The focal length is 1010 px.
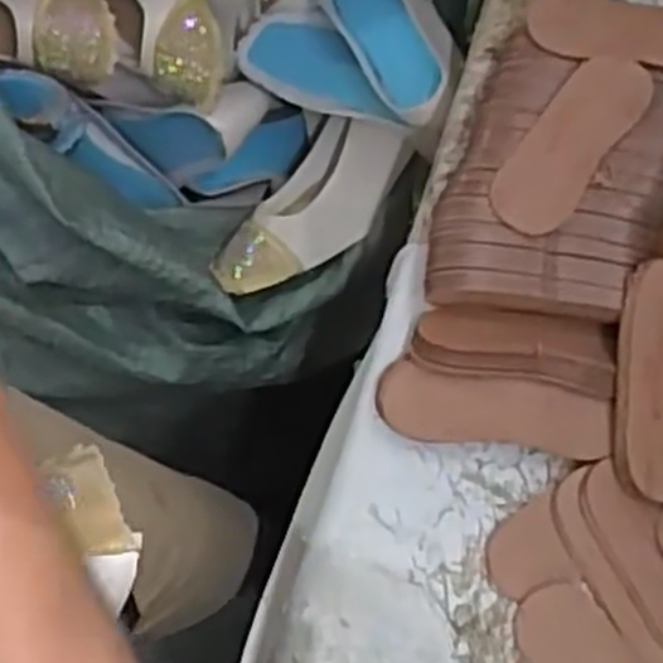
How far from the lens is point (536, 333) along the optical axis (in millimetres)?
611

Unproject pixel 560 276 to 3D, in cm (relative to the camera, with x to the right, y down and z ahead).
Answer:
(13.8, -3.3, 60.9)

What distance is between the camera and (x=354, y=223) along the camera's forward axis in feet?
2.938

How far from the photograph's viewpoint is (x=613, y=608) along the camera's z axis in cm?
57.4

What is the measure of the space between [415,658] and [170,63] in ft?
1.684

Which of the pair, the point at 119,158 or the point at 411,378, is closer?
the point at 411,378

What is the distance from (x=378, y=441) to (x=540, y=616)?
0.138 m

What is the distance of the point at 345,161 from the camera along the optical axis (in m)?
0.894

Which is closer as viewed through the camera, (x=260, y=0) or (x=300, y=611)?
(x=300, y=611)

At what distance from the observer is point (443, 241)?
623 millimetres

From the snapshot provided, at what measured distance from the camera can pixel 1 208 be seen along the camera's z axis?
0.847 meters

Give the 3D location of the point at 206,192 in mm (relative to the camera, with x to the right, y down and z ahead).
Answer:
(-126, -140, 1012)

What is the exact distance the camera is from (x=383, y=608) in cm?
58.7

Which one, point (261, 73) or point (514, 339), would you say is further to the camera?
point (261, 73)

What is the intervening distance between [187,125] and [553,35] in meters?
0.401

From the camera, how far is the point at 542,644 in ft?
1.887

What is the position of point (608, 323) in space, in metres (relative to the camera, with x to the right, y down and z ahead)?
(0.172, -0.005, 0.627)

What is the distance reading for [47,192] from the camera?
78.9cm

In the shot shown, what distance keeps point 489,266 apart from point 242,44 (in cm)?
43.4

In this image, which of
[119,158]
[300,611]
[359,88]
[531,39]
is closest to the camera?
[300,611]

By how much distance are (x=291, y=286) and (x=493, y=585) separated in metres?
0.362

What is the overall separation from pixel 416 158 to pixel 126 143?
0.284 metres

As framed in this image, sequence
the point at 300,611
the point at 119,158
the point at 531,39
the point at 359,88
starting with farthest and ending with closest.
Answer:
the point at 119,158 > the point at 359,88 > the point at 531,39 > the point at 300,611
